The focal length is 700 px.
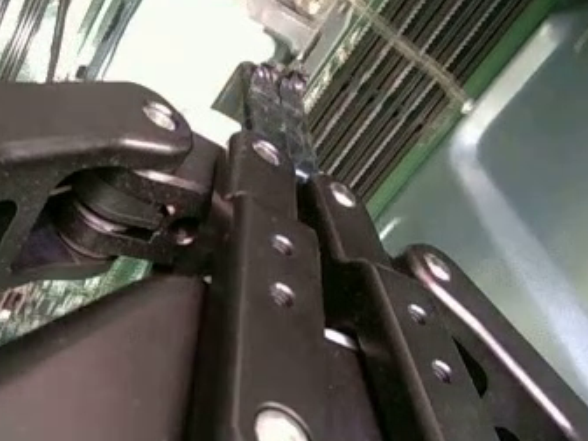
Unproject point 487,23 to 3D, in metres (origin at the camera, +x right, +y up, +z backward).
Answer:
(0.059, 0.061, -0.228)

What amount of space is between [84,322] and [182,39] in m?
0.146

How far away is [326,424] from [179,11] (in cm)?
15.7

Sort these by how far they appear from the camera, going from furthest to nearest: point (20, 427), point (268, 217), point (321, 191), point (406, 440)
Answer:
1. point (321, 191)
2. point (268, 217)
3. point (406, 440)
4. point (20, 427)

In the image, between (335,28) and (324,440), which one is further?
(335,28)

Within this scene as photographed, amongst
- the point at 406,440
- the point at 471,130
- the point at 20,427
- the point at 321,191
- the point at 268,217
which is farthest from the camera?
the point at 471,130

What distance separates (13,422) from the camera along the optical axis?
2.39 inches

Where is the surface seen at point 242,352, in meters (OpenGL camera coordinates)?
(-0.006, -0.014, -0.075)

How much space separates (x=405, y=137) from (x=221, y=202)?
0.475ft

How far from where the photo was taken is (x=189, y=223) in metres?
0.122

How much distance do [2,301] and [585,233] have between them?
196 mm

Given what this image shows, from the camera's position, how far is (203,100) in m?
0.219

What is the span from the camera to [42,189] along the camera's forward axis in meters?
0.096

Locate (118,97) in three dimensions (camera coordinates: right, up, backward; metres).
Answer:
(-0.029, 0.020, -0.113)

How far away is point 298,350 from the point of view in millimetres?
81

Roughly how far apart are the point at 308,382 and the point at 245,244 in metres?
0.024

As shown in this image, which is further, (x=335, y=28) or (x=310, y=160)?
(x=335, y=28)

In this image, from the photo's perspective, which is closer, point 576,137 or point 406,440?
point 406,440

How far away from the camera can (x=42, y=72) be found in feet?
0.691

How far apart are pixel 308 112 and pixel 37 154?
152 millimetres

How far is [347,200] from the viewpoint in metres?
0.137

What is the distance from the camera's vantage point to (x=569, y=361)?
174 mm

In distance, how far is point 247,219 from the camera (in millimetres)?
101
